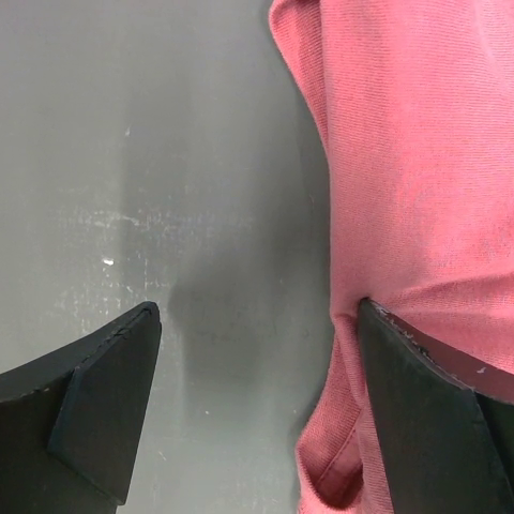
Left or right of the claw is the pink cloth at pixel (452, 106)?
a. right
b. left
a. right

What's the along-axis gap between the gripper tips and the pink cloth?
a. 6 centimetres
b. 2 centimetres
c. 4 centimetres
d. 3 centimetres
c. 4 centimetres

